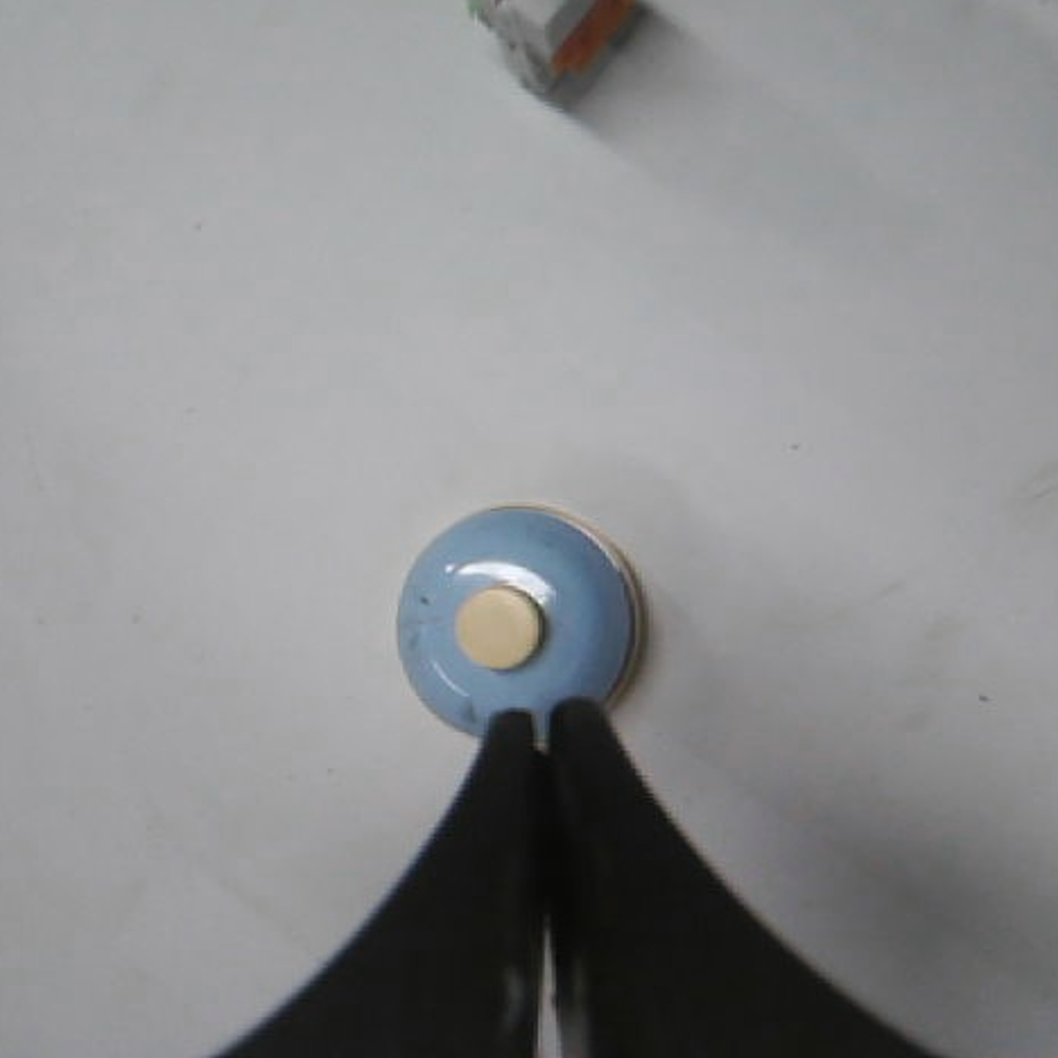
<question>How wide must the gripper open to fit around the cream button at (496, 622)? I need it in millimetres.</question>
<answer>19 millimetres</answer>
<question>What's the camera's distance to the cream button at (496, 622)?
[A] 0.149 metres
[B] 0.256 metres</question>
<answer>B</answer>
